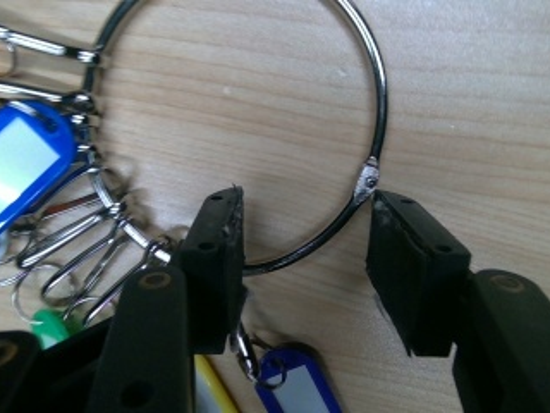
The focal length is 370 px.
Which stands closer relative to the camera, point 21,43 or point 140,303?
point 140,303

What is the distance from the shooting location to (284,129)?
0.107 m

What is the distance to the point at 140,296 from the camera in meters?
0.065

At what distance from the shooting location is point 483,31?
0.327ft

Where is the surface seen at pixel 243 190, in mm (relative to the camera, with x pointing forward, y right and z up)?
(111, -9, 5)

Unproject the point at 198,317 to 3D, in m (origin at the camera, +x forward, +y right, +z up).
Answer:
(0.074, -0.015, -0.022)

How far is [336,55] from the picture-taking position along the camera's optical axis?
0.103m

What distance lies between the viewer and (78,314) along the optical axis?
0.395ft

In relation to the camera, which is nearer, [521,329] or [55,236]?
[521,329]

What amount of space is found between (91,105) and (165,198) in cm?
3.3

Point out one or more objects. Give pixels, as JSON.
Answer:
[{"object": "large silver wire key ring", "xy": [378, 123]}]

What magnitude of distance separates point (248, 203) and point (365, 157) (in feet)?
0.121

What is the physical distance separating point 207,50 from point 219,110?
17mm

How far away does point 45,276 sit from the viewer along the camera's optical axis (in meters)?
0.120

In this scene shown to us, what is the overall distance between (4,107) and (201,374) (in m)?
0.094

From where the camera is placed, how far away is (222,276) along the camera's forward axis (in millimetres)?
71

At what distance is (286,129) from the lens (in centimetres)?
10.7
